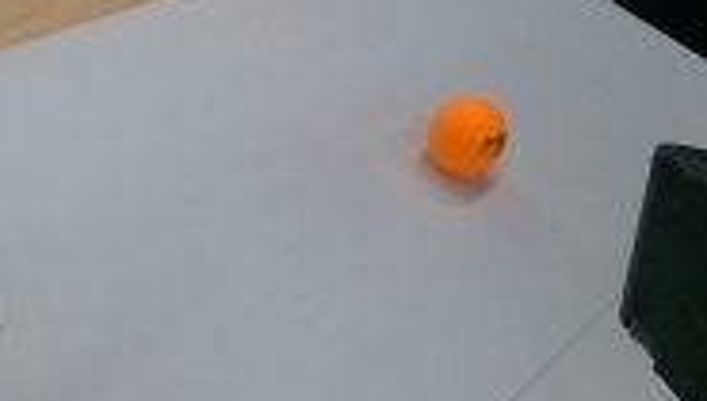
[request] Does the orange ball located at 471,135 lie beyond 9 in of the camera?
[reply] Yes.
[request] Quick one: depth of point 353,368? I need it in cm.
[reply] 34.0 cm.
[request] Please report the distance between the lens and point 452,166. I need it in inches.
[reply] 17.0 in.
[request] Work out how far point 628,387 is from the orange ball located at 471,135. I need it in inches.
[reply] 5.5 in.
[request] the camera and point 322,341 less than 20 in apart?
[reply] Yes.
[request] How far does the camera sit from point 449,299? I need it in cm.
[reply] 38.3 cm.
